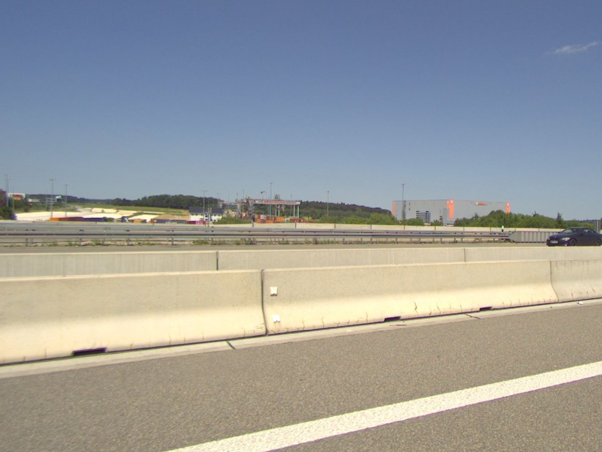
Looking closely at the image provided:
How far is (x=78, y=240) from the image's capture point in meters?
23.0

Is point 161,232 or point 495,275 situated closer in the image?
point 495,275

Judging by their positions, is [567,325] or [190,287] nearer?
[190,287]

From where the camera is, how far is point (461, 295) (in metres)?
7.53

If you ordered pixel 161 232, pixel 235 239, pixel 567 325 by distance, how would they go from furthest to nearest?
pixel 235 239, pixel 161 232, pixel 567 325

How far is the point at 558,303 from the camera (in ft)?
26.4

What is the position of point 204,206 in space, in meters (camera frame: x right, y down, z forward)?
(-5.16, -1.05, 25.54)

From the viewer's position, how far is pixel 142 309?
18.3ft

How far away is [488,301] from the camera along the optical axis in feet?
25.3

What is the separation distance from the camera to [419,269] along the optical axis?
7.25m

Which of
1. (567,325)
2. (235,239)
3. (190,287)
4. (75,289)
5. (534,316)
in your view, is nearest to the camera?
(75,289)

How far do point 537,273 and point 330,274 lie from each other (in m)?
4.59

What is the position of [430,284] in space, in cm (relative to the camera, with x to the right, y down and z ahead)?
(216, 93, 732)

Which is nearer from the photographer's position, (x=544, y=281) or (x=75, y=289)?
(x=75, y=289)

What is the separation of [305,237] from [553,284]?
18.9m

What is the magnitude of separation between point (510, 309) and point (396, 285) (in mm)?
2283

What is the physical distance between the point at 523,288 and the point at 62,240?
68.6ft

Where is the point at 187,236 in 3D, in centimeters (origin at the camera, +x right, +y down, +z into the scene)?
(-601, 55, 2528)

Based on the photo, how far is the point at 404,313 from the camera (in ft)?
22.7

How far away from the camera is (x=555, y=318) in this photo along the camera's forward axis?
683 centimetres

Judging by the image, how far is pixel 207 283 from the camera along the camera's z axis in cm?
589

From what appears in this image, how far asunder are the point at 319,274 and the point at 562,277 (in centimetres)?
558

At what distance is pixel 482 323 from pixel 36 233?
67.4ft
